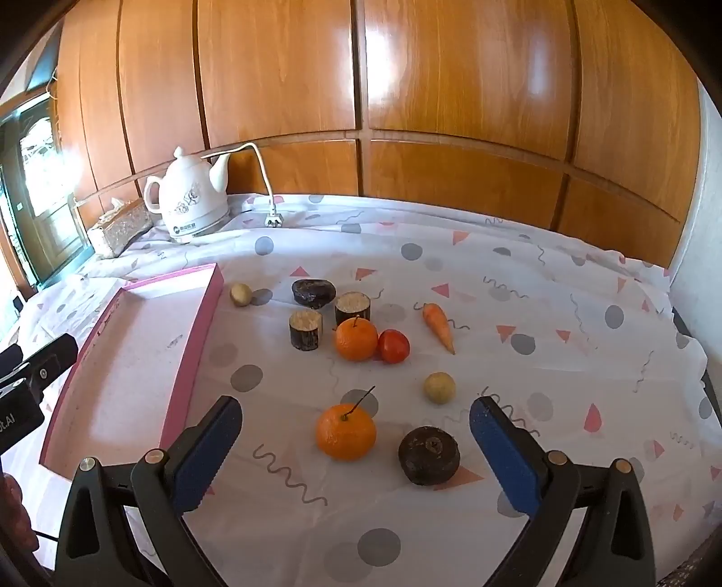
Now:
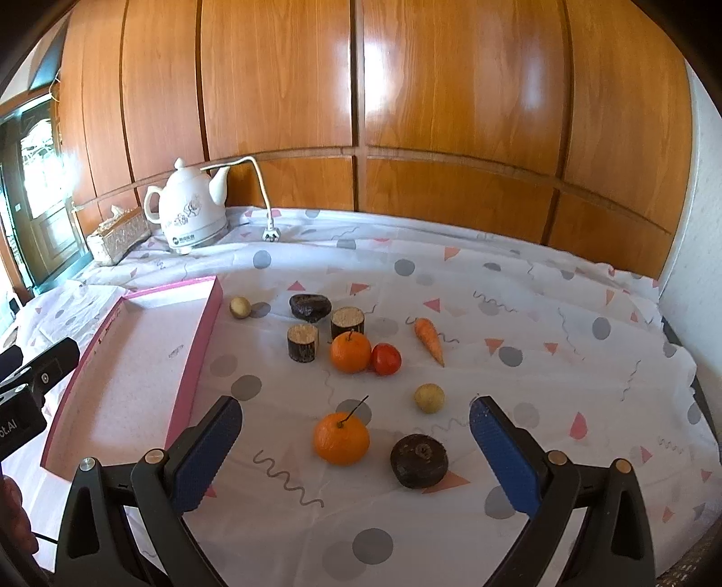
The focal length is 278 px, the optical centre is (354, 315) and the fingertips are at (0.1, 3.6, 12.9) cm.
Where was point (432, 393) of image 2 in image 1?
[442, 382]
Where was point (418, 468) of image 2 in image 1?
[429, 464]
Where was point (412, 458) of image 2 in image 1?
[422, 453]
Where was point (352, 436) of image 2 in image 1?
[357, 430]
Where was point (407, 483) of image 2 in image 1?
[416, 479]
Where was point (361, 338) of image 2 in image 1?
[367, 324]
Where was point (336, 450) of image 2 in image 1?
[341, 445]
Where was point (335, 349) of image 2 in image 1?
[340, 336]
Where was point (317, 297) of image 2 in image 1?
[321, 282]
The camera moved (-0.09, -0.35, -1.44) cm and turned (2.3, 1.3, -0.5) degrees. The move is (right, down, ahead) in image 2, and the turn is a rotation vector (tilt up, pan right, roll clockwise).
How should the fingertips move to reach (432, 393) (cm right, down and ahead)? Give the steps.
Same point in image 1: (442, 382)
Lens distortion: small
With the camera's turn undone = (442, 382) rotated by (-2.3, -1.3, 0.5) degrees = (435, 394)
Parallax in x = 435 - 432 = 3 px, too small to triangulate
Depth by eye ≈ 22.2 cm
Right of the camera ≈ 6.6 cm
Down from the camera ≈ 6.6 cm
Offset = (right, down, depth) - fingertips = (6.6, 6.6, 22.2) - (0.1, 3.6, 12.9) = (6.5, 3.0, 9.3) cm
Between the fingers? no
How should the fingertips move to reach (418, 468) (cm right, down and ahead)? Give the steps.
Same point in image 1: (429, 464)
Lens distortion: too large to triangulate
Depth by eye ≈ 16.7 cm
Right of the camera ≈ 4.4 cm
Down from the camera ≈ 10.6 cm
Offset = (right, down, depth) - fingertips = (4.4, 10.6, 16.7) - (0.1, 3.6, 12.9) = (4.3, 7.0, 3.8) cm
Between the fingers? no
